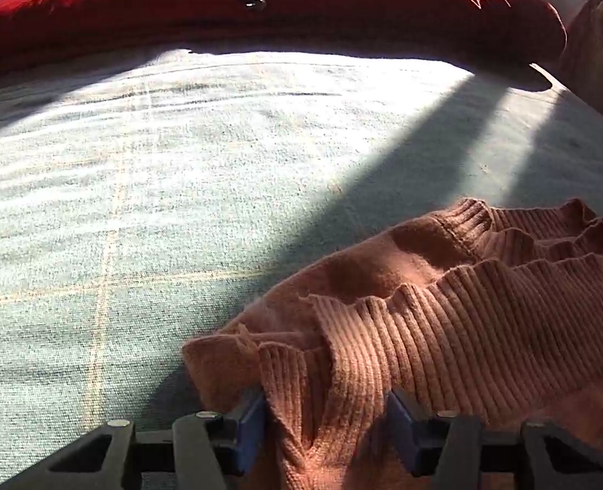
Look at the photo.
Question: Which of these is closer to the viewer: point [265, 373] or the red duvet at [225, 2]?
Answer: Point [265, 373].

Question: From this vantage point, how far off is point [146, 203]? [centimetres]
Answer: 26.7 cm.

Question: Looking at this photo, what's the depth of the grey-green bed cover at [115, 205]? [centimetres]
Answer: 26.5 cm.

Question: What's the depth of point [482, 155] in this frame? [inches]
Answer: 14.8 in.

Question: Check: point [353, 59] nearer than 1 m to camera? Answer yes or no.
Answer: Yes.

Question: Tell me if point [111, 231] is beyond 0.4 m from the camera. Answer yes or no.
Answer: No.

